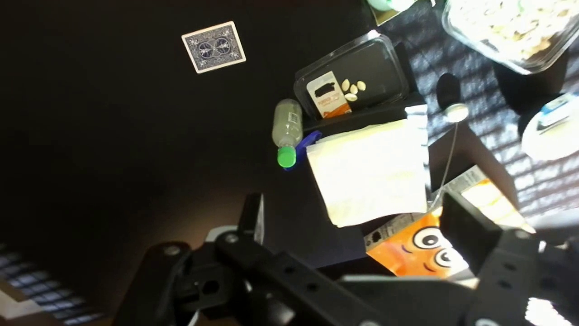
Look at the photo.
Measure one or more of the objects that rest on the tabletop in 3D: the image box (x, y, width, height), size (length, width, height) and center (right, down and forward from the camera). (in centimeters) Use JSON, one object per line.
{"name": "bottle with green cap", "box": [272, 99, 31, 69], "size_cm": [4.4, 3.4, 17.1], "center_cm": [-0.2, -6.0, 52.0]}

